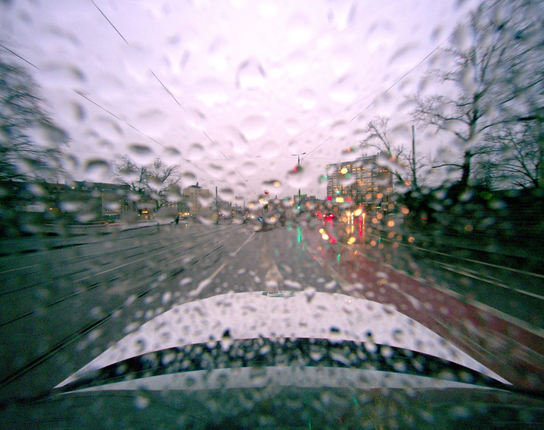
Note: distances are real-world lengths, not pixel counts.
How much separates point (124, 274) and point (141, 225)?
110ft

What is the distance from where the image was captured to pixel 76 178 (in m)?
22.7

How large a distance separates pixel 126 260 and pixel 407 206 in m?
23.2

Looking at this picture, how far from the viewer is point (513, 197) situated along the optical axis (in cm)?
965

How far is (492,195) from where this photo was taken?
10.5 m

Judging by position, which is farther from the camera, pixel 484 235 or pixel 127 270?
pixel 484 235

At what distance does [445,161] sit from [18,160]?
50402mm

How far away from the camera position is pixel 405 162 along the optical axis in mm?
30310

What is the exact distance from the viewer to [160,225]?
41407mm

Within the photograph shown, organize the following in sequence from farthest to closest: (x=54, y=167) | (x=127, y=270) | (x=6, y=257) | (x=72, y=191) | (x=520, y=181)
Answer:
(x=520, y=181)
(x=54, y=167)
(x=72, y=191)
(x=6, y=257)
(x=127, y=270)

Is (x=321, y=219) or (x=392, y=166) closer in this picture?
(x=392, y=166)

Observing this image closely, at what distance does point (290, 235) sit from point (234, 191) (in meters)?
8.63

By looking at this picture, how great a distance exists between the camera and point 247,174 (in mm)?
22831

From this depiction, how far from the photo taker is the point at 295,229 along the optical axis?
18.8 meters

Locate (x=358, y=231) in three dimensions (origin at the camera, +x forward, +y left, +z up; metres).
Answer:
(79.91, -32.36, -6.86)

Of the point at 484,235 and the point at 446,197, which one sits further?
the point at 446,197

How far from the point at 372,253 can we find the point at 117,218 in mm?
28375

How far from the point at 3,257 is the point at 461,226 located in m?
24.8

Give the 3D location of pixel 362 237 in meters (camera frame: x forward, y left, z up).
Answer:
(79.08, -33.81, -9.18)

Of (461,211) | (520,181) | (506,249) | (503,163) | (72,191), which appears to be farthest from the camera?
(520,181)

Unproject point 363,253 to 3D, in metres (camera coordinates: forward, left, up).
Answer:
(8.09, -3.47, -1.56)

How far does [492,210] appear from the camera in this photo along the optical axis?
10.6m

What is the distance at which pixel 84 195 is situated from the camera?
2320 cm
